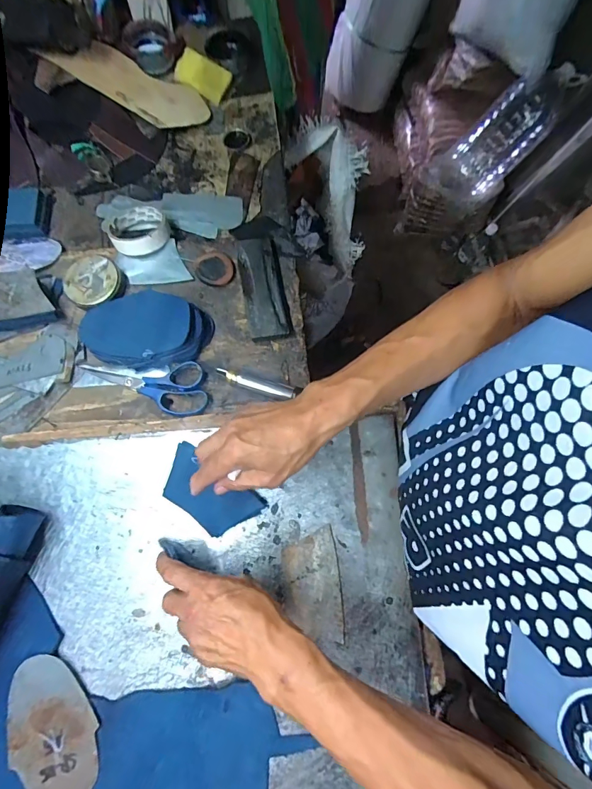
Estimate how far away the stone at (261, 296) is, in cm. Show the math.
Opposite edges: (253, 239), (273, 340)
Physical size ≈ 14.4 cm
Size in pixels = √((273 − 253)² + (340 − 239)²) = 103 px
Focal length ≈ 400 px
Distance = focal length × physical size / size in pixels = 400 × 14.4 / 103 = 55.9 cm
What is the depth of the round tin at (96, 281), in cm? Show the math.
Opposite edges: (62, 280), (123, 280)
Physical size ≈ 8.5 cm
Size in pixels = 123 − 62 = 61 px
Distance = focal length × physical size / size in pixels = 400 × 8.5 / 61 = 55.7 cm
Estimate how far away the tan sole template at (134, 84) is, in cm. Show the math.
Opposite edges: (42, 51), (193, 126)
Physical size ≈ 26.8 cm
Size in pixels = √((193 − 42)² + (126 − 51)²) = 169 px
Distance = focal length × physical size / size in pixels = 400 × 26.8 / 169 = 63.4 cm
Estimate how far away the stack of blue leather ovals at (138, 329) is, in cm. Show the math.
Opposite edges: (80, 342), (211, 317)
Physical size ≈ 17.4 cm
Size in pixels = √((211 − 80)² + (342 − 317)²) = 133 px
Distance = focal length × physical size / size in pixels = 400 × 17.4 / 133 = 52.3 cm
